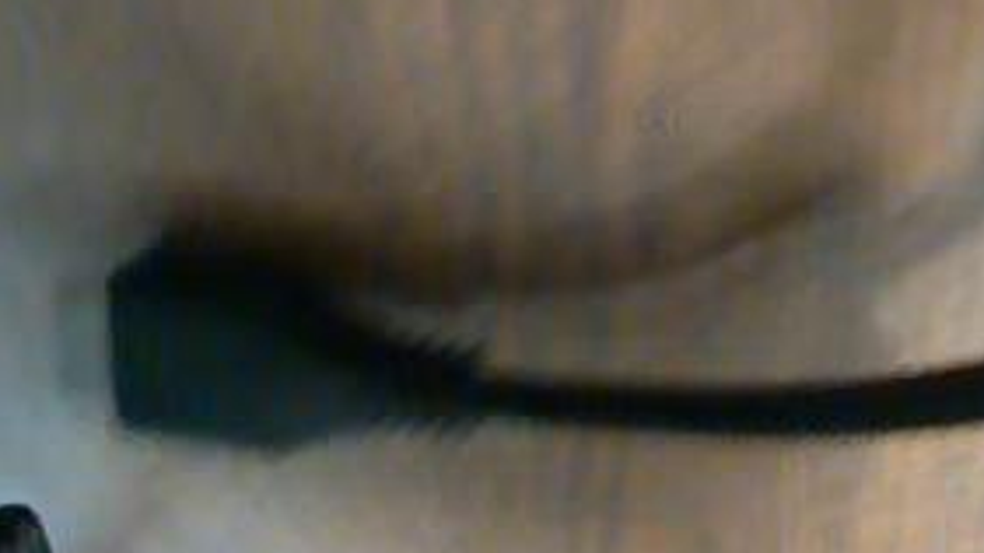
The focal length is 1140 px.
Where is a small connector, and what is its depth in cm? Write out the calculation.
Position in the image: (253, 365)
Opposite edges: (110, 331), (474, 383)
Span in the image = sqrt((474 - 110)**2 + (383 - 331)**2) = 368 px
Real span ~ 4.4 cm
Depth = focal length * real span / span in the image = 1140 * 4.4 / 368 = 13.6 cm
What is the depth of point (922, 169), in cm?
10.0
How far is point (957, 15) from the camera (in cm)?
8.9
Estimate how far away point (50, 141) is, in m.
0.128
